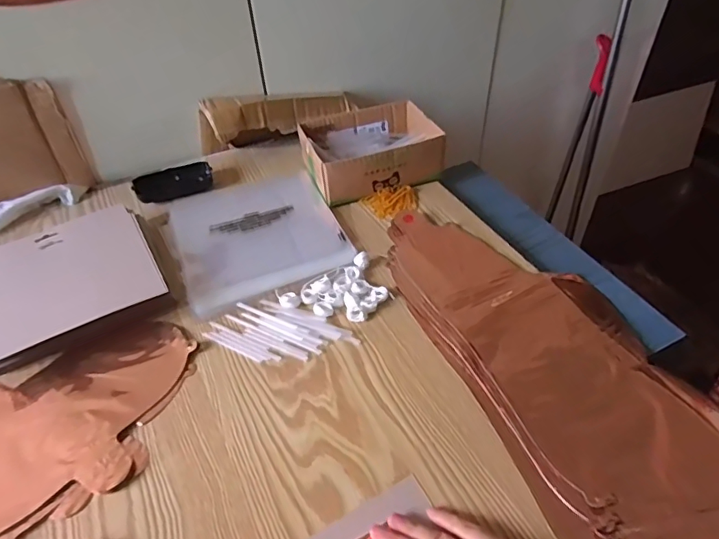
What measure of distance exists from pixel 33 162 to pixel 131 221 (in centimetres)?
21.5

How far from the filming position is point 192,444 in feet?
1.55

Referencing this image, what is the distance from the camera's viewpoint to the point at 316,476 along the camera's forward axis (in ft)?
1.46

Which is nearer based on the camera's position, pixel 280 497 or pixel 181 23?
pixel 280 497

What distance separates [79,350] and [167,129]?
63.5 centimetres

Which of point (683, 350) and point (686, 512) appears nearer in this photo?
point (686, 512)

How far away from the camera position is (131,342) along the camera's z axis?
559 millimetres

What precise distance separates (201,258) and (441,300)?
1.003 feet

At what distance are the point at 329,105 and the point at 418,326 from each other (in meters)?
0.46

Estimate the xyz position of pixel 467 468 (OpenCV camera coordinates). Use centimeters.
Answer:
(9.6, 17.5, 44.7)

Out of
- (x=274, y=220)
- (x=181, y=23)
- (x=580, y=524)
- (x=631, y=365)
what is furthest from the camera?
(x=181, y=23)

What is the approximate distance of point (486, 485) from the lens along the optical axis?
43.6cm

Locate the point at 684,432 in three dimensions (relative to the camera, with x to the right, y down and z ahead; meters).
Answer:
(0.301, 0.151, 0.469)

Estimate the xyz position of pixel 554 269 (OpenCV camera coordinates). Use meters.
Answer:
(0.249, 0.000, 0.648)

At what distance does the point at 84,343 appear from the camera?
0.56 metres

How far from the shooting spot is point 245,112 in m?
0.78

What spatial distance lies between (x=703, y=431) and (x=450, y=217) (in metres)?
0.37

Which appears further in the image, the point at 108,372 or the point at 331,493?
the point at 108,372

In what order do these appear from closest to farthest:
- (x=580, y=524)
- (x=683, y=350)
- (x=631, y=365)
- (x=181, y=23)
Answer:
(x=580, y=524), (x=631, y=365), (x=683, y=350), (x=181, y=23)

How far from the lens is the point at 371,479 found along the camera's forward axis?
0.44 m

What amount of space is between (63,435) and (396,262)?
0.39 metres

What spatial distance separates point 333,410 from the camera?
0.49m

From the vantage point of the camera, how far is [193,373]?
0.53 m
